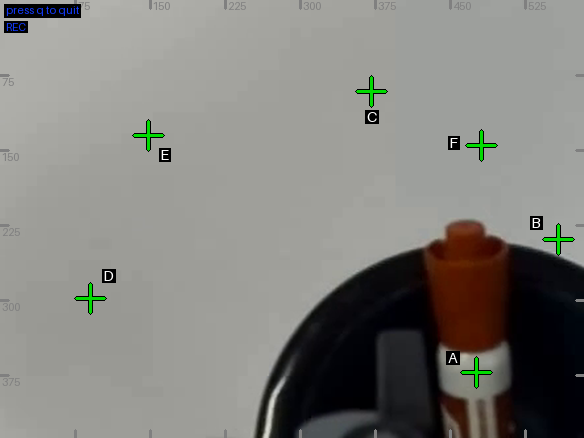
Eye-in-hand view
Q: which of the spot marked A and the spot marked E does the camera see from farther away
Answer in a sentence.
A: It's the spot marked E.
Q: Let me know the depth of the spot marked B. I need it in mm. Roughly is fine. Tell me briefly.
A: Looks like 328 mm.
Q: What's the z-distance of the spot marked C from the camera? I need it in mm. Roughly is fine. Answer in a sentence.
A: The camera is 361 mm from the spot marked C.
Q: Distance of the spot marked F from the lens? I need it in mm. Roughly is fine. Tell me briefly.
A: Somewhere near 347 mm.
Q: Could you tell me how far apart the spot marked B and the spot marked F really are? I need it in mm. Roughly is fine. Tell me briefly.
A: Looks like 45 mm.
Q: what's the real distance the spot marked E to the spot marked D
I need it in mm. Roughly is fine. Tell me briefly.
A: Around 65 mm, point to point.
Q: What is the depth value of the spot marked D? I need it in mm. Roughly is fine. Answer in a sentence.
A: It's roughly 330 mm from the lens.
